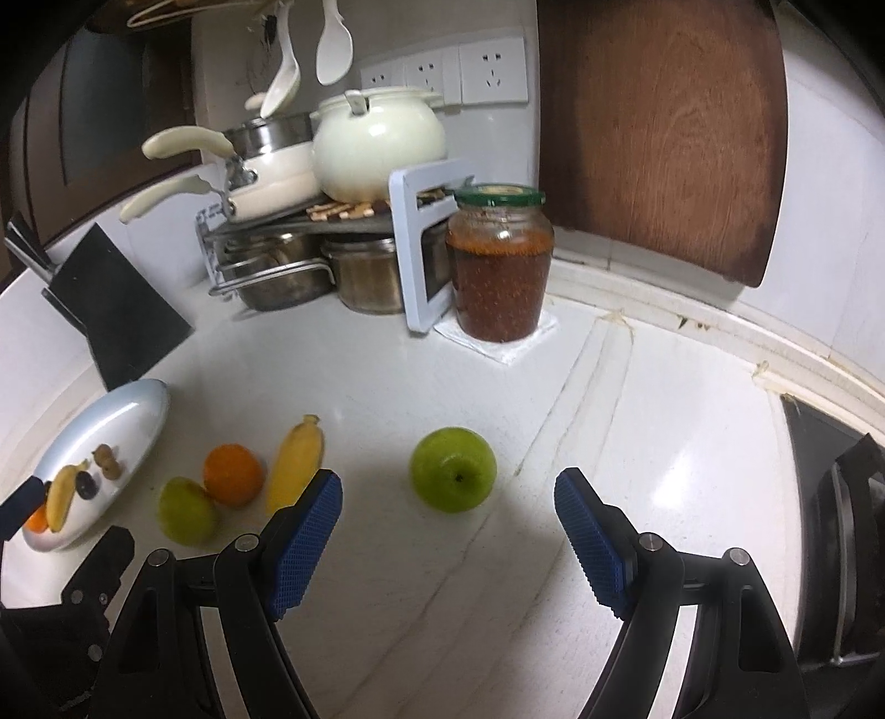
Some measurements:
<question>Determine the 3D coordinates of the green apple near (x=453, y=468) in the camera frame, defined as x right, y up, z backward, and express them in metres.</question>
<answer>(0.003, -0.047, -0.180)</answer>
<question>Hey, could you tell me where the banana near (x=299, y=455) sits relative to the gripper camera? Give me x, y, z in metres, with the axes defined as x right, y up, z backward.</question>
<answer>(-0.101, -0.052, -0.215)</answer>
